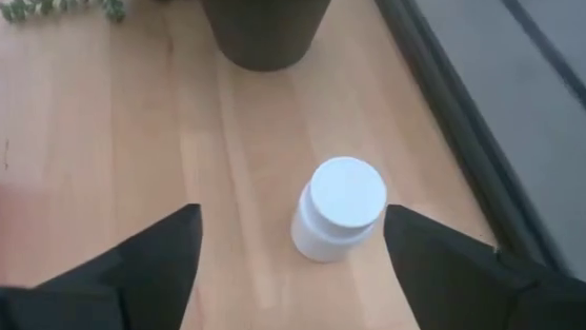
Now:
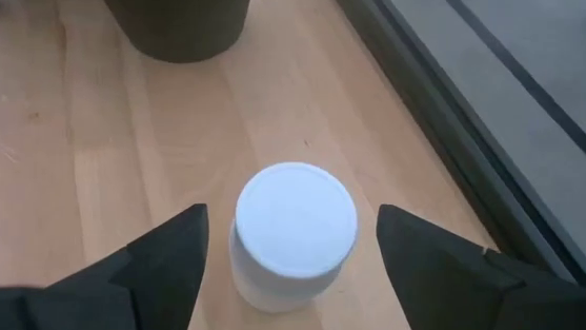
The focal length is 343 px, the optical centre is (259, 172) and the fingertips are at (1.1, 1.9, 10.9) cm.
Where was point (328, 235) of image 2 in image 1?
[365, 208]
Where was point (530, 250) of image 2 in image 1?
[516, 241]
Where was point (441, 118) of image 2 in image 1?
[457, 126]
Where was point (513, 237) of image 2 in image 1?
[506, 231]
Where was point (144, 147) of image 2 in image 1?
[231, 142]
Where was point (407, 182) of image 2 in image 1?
[428, 182]
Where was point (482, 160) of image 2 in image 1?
[487, 165]
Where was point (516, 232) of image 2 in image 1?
[507, 227]
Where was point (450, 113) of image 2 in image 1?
[466, 122]
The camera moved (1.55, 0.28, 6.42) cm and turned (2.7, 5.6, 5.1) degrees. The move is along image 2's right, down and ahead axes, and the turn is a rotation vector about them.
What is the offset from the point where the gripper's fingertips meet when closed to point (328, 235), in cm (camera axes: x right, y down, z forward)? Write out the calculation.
In image 1: (365, 208)
Lens distortion: small
Corrected for the turn = (365, 208) rotated by (-2.7, -5.6, -5.1) degrees = (333, 215)
Shift in y = 215 - 235 = -20 px
Pixels from centre = 215 - 172 = 43 px
Depth = (focal length * move down - pixels from centre * move ahead) / shift = (343 * 0.28 - 43 * 6.42) / (-20) = (96.04 - 276.06) / (-20) = -180.02 / (-20) = 9.0 cm
Right of the camera = (x - centre x) * depth / focal length = (328 - 259) * 9.0 / 343 = 1.8 cm
Down from the camera = (y - centre y) * depth / focal length = (235 - 172) * 9.0 / 343 = 1.7 cm
From the fingertips = (right, down, depth) - fingertips = (1.8, 1.7, 9.0) - (1.1, 1.9, 10.9) = (0.7, -0.2, -1.9) cm
Between the fingers? yes
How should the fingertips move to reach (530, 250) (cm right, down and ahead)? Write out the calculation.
In image 1: (516, 241)
Lens distortion: small
Corrected for the turn = (516, 241) rotated by (-2.7, -5.6, -5.1) degrees = (474, 232)
Shift in x = 474 - 530 = -56 px
Pixels from centre = 474 - 259 = 215 px
Depth = (focal length * move right - pixels from centre * move ahead) / shift = (343 * 1.55 - 215 * 6.42) / (-56) = (531.65 - 1380.3) / (-56) = -848.65 / (-56) = 15.2 cm
Right of the camera: about 12.2 cm
Down from the camera: about 3.5 cm
From the fingertips = (right, down, depth) - fingertips = (12.2, 3.5, 15.2) - (1.1, 1.9, 10.9) = (11.1, 1.6, 4.3) cm
Between the fingers? no
